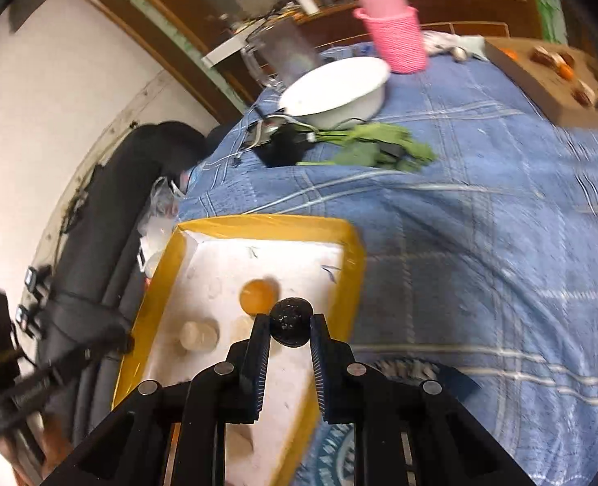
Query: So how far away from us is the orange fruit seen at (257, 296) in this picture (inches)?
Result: roughly 7.8 in
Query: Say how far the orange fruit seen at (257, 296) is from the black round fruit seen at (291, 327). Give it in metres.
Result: roughly 0.085 m
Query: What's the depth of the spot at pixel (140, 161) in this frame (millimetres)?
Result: roughly 860 mm
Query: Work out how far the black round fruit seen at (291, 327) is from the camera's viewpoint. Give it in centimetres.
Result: roughly 11.9 cm
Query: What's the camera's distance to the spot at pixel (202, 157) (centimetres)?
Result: roughly 101.3 cm
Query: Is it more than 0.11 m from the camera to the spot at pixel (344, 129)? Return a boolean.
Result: true
